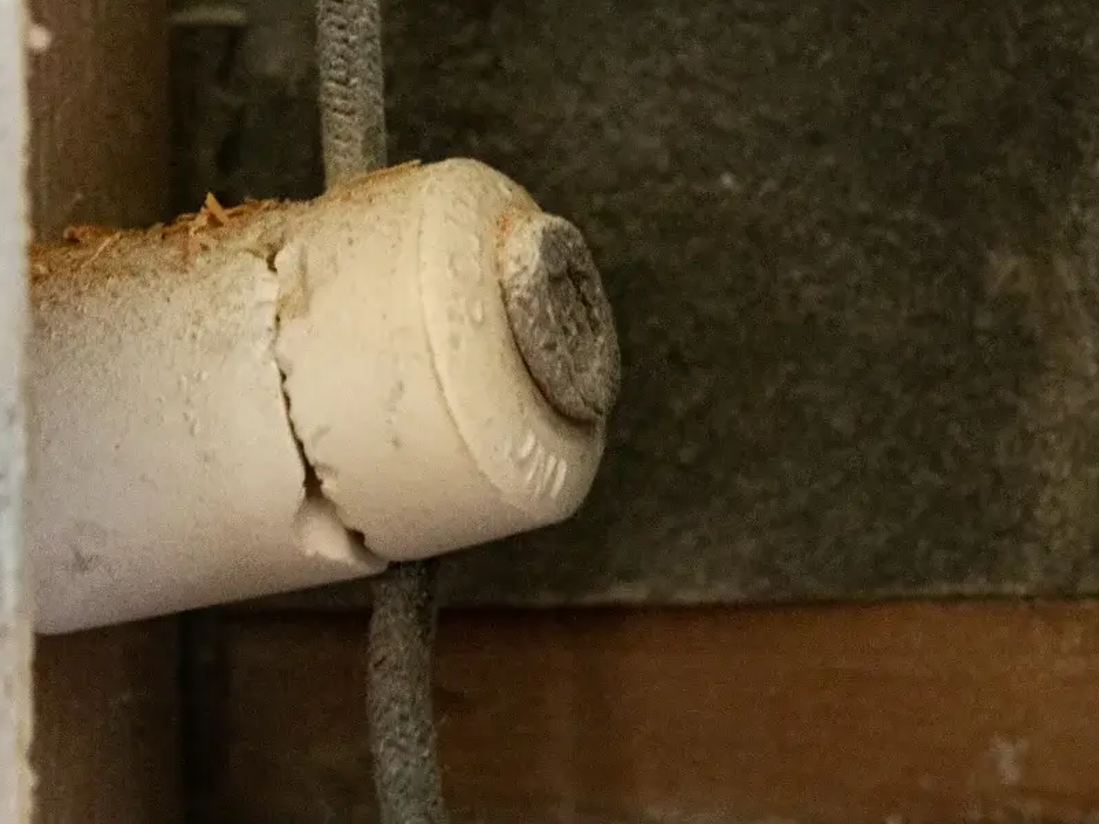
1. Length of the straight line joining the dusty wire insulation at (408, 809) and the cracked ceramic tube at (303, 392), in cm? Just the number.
4.2
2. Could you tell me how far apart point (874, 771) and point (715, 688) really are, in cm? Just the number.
1.8
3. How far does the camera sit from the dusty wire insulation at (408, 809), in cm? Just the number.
19.0
